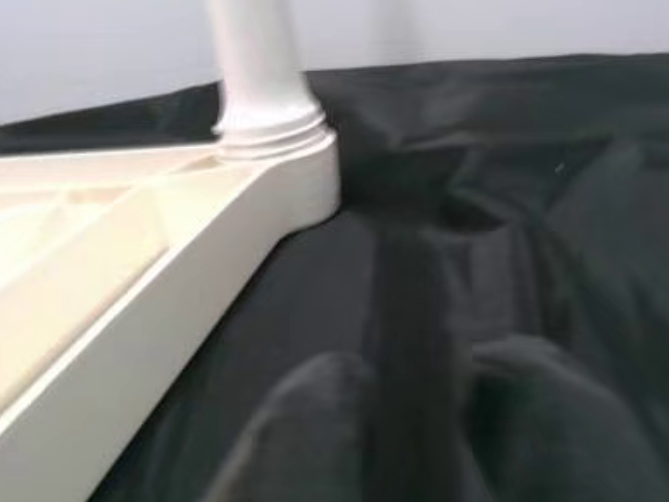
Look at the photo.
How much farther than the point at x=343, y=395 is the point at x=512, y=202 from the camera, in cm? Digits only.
19.4

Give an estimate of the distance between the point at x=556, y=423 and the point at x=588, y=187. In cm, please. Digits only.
23.4

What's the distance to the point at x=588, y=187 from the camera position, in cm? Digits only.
28.5

